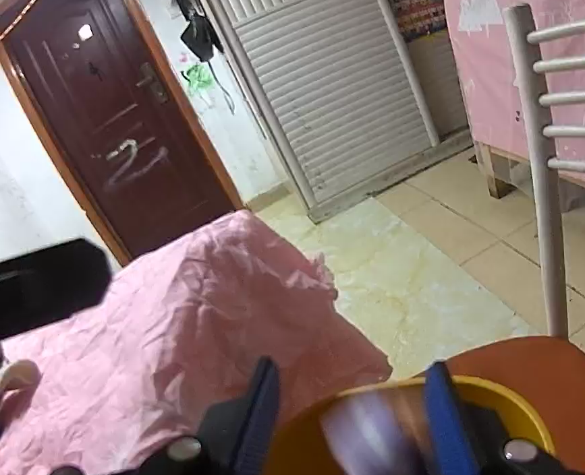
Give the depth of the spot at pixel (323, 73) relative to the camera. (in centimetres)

It's roughly 179.3 cm from the lens.

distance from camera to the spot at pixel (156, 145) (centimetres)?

I'd say 237.6 cm.

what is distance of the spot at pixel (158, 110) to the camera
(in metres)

Its depth is about 2.303 m.

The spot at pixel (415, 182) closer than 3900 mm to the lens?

yes

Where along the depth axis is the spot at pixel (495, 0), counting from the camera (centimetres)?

I'd say 103.4 cm.

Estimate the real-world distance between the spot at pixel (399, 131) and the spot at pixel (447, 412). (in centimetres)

roughly 202.9 cm

